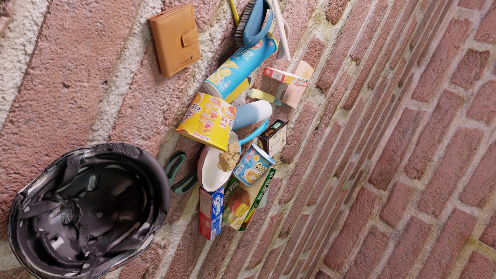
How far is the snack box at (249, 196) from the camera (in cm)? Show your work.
Edge pixels: (272, 167), (235, 230)
Actual size parallel to the image plane ~ 24.4 cm
Apparent size = sqrt((272 - 235)**2 + (230 - 167)**2) = 73 px
Focal length ~ 360 px
Depth = focal length * actual size / apparent size = 360 * 24.4 / 73 = 120.3 cm
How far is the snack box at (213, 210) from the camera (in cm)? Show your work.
Edge pixels: (212, 192), (211, 240)
Actual size parallel to the image plane ~ 15.3 cm
Apparent size = sqrt((212 - 211)**2 + (240 - 192)**2) = 48 px
Depth = focal length * actual size / apparent size = 360 * 15.3 / 48 = 114.8 cm
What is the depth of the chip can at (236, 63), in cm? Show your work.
Edge pixels: (212, 96), (275, 38)
Actual size parallel to the image plane ~ 21.6 cm
Apparent size = sqrt((275 - 212)**2 + (96 - 38)**2) = 86 px
Depth = focal length * actual size / apparent size = 360 * 21.6 / 86 = 90.4 cm
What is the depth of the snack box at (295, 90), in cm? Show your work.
Edge pixels: (307, 63), (286, 104)
Actual size parallel to the image plane ~ 16.4 cm
Apparent size = sqrt((307 - 286)**2 + (104 - 63)**2) = 46 px
Depth = focal length * actual size / apparent size = 360 * 16.4 / 46 = 128.3 cm
